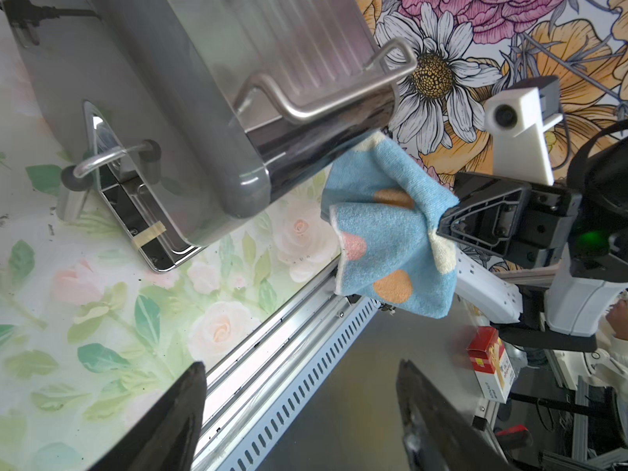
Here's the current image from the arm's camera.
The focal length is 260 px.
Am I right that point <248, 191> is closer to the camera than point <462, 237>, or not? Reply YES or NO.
YES

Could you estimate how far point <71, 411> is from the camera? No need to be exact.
About 25 centimetres.

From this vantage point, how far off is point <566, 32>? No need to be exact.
The camera is 46 centimetres from point <566, 32>.

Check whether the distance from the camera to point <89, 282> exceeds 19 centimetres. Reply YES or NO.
YES

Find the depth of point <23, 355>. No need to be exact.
About 24 centimetres from the camera.

